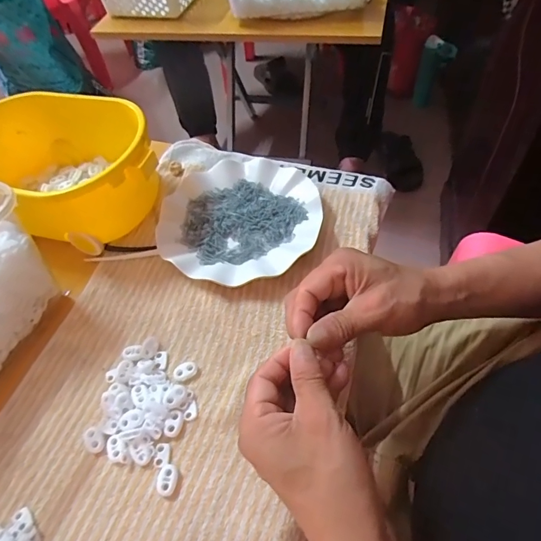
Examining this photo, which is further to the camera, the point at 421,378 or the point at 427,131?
the point at 427,131

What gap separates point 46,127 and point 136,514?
0.462 m

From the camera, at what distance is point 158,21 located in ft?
2.696

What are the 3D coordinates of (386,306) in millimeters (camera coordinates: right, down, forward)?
(85, 26, 290)

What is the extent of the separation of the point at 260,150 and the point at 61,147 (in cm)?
104.1

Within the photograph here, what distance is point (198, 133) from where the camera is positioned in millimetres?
1250

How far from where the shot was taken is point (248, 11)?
765 millimetres

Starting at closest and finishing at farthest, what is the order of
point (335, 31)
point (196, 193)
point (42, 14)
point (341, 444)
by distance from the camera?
1. point (341, 444)
2. point (196, 193)
3. point (335, 31)
4. point (42, 14)

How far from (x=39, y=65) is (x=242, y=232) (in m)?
1.098

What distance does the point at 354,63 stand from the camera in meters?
1.198

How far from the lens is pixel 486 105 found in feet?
3.982

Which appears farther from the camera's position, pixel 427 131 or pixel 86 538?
pixel 427 131

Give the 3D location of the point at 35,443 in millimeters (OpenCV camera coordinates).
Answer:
(-202, 149, 342)

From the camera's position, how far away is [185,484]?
1.044ft

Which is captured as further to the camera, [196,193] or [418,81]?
[418,81]

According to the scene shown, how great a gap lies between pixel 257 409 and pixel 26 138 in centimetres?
47.8

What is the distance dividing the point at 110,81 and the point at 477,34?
1.374 meters

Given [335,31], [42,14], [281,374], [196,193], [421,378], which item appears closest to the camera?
[281,374]

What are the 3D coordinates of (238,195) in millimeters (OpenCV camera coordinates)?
(-40, -92, 486)

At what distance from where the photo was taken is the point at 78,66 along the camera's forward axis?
1.333m

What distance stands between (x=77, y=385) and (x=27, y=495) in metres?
0.091

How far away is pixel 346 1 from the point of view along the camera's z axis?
73.8cm

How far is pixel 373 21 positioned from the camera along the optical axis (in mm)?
763
